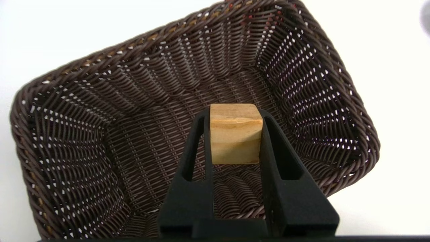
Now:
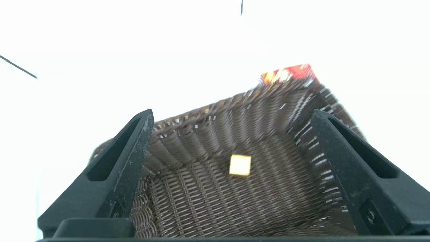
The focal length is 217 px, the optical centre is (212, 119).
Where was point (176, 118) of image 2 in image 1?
[118, 49]
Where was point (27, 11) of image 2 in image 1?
out of view
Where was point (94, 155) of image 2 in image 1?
[18, 99]
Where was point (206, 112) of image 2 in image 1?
[154, 38]
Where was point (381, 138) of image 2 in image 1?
[356, 67]
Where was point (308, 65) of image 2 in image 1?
out of view
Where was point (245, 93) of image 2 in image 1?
[201, 12]
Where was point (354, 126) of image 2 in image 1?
[328, 47]
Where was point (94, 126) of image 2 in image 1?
[30, 72]
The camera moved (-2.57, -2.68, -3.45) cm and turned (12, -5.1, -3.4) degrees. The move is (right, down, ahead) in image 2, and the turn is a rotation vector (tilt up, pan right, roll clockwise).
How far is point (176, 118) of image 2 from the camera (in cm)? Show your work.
In image 1: (118, 49)
Lens distortion: small
Corrected for the turn = (118, 49) rotated by (-12, 5.1, 3.4) degrees = (146, 94)
Shift in x = 146 - 176 = -30 px
Pixels from centre = 146 - 212 = -66 px
Depth = (focal length * move right - pixels from centre * move ahead) / shift = (217 * (-2.57) - (-66) * (-3.45)) / (-30) = (-557.69 - 227.7) / (-30) = -785.39 / (-30) = 26.2 cm
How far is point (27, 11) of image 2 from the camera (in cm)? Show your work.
In image 1: out of view, so can't triangulate
Depth ~ 29.2 cm
